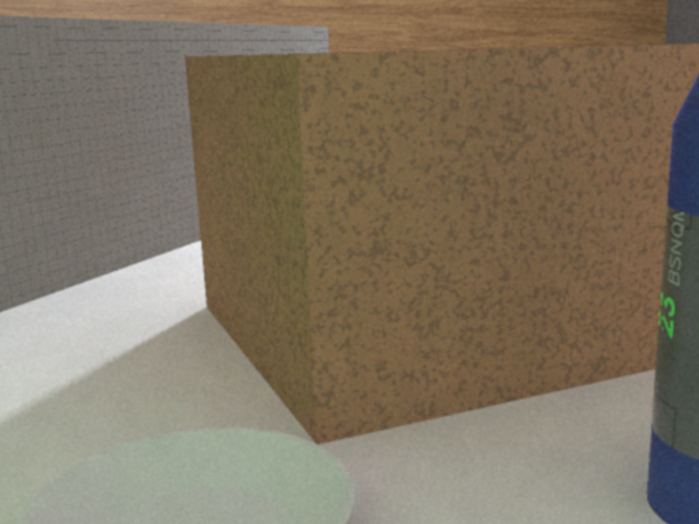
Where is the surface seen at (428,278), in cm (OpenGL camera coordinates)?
(4.7, -1.0, -47.6)

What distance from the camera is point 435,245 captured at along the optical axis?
47.3cm

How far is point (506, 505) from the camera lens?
15.79 inches

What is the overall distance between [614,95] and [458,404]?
215mm

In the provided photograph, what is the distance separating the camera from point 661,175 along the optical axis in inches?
20.66

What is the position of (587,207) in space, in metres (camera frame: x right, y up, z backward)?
(0.151, 0.035, -0.508)

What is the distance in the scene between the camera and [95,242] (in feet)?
2.789

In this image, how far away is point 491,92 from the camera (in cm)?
46.5

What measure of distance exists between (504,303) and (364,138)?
5.52 inches

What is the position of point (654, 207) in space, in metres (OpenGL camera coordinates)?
(0.202, 0.036, -0.528)

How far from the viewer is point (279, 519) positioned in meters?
0.392

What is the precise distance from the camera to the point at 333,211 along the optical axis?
1.458 feet

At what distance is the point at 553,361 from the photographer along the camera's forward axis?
52.5 centimetres

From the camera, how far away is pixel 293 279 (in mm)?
475
